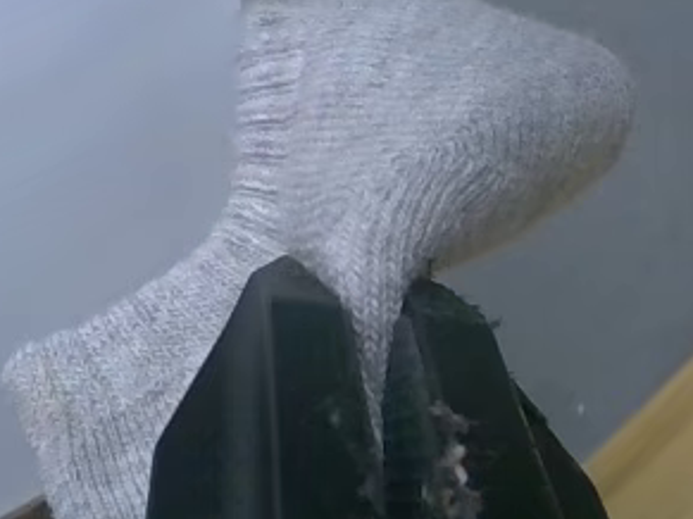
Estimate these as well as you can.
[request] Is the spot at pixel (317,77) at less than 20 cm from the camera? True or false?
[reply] True.
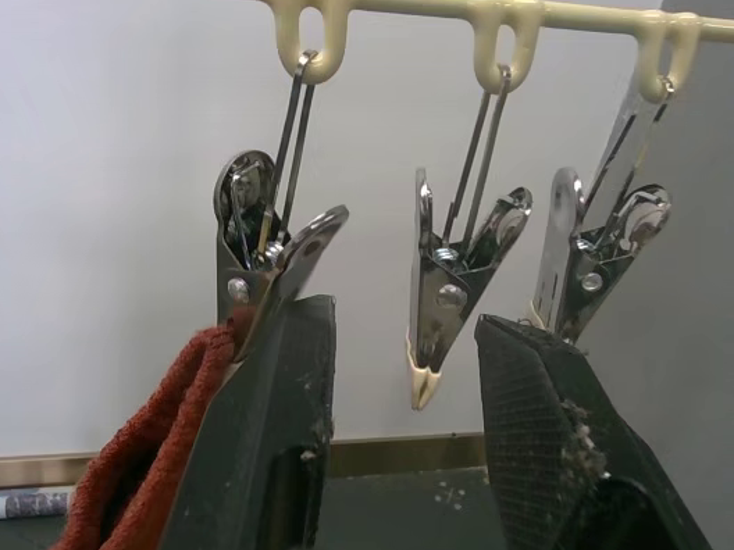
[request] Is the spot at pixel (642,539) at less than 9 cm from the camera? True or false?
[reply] True.
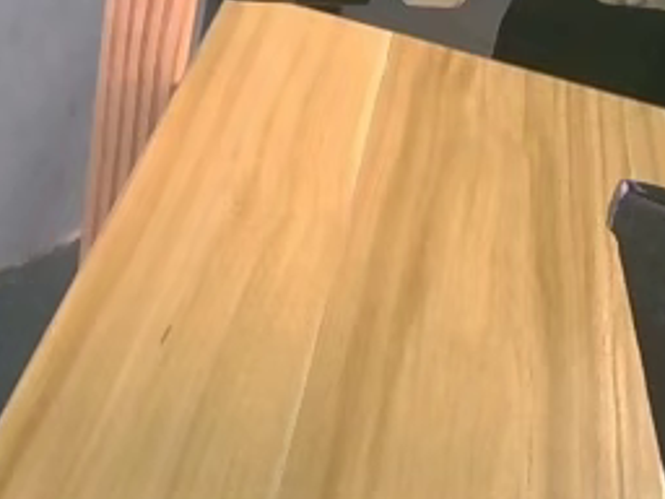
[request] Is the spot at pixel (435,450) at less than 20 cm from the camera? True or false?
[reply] False.
